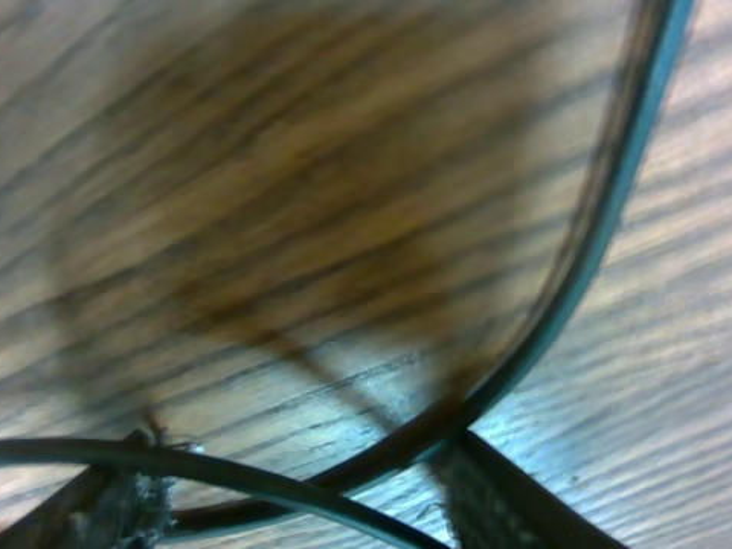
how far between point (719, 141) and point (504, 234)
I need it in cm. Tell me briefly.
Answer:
The straight-line distance between point (719, 141) and point (504, 234) is 3.4 cm.
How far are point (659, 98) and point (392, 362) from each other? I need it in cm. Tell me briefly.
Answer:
The distance from point (659, 98) to point (392, 362) is 5.8 cm.
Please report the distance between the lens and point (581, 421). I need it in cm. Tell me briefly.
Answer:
From where the picture was taken, point (581, 421) is about 10.1 cm away.
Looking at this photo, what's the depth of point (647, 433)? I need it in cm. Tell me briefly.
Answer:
Point (647, 433) has a depth from the camera of 10.4 cm.
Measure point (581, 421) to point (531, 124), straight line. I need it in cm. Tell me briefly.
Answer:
From point (581, 421) to point (531, 124) it is 5.9 cm.
